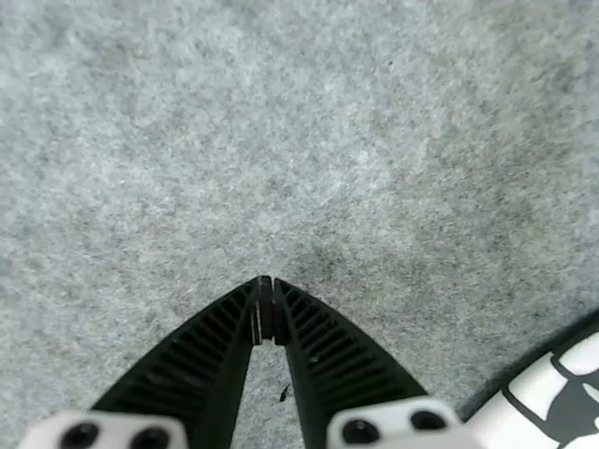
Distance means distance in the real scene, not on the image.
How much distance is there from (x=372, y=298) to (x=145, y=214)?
7.9 cm

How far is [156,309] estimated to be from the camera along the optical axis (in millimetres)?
145

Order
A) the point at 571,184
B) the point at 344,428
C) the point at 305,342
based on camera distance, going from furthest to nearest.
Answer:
the point at 571,184 → the point at 305,342 → the point at 344,428

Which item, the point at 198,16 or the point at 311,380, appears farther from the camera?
the point at 198,16

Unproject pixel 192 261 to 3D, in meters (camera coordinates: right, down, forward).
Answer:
(-0.031, 0.013, 0.139)

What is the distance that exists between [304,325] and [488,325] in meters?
0.08

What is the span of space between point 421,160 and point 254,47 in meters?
0.06

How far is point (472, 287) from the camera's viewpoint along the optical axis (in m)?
0.14

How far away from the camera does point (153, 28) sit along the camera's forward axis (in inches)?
4.48

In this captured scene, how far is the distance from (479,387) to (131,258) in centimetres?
13.3

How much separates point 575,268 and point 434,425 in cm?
9.9

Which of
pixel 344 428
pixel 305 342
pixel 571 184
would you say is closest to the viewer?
pixel 344 428

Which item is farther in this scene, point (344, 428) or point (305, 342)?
point (305, 342)

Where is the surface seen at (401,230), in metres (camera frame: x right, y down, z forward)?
(0.036, 0.003, 0.136)

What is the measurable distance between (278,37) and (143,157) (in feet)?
0.17

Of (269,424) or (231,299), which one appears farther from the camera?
(269,424)

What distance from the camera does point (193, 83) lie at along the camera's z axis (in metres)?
0.12

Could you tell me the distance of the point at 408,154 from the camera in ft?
0.42

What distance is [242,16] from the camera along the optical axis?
0.11 m

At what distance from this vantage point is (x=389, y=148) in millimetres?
126

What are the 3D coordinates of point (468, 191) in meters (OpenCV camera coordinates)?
(0.055, -0.009, 0.132)

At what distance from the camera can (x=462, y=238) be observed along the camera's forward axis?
13.7 cm

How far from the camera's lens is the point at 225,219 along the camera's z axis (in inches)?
5.26
